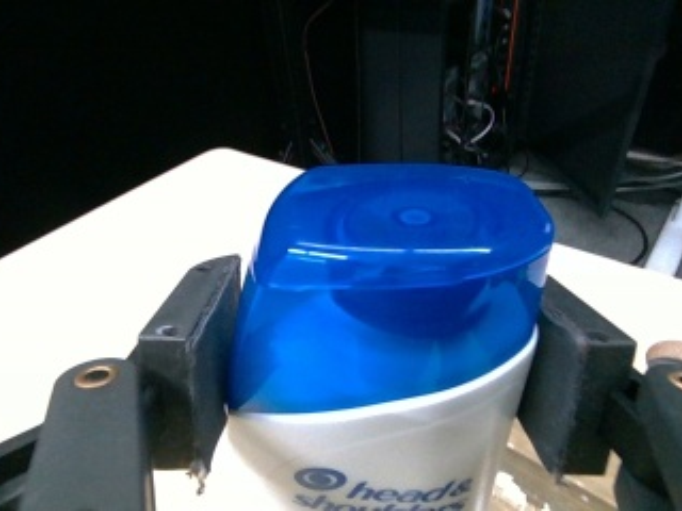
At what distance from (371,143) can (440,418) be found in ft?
4.727

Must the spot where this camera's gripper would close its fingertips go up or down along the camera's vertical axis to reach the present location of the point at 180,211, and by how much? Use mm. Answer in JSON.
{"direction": "up", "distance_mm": 53}

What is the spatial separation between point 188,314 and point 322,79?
134.0 centimetres

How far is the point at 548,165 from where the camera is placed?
1.568 m

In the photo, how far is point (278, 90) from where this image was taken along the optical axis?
127.1 cm

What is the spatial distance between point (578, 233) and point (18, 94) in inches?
58.11

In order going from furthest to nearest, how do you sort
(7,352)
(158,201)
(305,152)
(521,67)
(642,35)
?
(521,67) → (305,152) → (642,35) → (158,201) → (7,352)

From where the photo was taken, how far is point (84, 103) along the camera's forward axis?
83.8 centimetres

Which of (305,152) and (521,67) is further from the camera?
(521,67)

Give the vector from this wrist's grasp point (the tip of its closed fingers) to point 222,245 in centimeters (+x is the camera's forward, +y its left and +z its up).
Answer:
(31.2, 11.3, 1.5)

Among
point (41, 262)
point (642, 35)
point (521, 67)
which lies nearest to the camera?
point (41, 262)

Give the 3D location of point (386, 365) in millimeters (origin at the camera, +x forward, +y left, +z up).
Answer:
(70, -7, -16)

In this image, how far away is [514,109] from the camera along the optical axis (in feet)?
5.334

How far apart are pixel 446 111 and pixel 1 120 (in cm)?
113.0

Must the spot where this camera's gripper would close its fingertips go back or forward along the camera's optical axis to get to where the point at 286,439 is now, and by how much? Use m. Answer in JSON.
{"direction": "back", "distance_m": 0.036}

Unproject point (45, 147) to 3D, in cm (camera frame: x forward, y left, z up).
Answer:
(80.6, 53.4, 19.5)

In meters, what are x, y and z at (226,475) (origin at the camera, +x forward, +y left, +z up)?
(0.255, 0.064, -0.123)

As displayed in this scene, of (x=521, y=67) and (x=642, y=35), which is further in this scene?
(x=521, y=67)

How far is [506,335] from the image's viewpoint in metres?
0.073

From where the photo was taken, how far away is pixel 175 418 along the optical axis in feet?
0.232

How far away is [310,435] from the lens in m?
0.074

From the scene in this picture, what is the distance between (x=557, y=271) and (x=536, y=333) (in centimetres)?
31.2

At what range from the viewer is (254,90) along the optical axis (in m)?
1.179

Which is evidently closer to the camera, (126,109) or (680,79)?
(126,109)

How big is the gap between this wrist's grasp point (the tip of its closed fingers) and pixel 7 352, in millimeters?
355

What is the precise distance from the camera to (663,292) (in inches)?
13.23
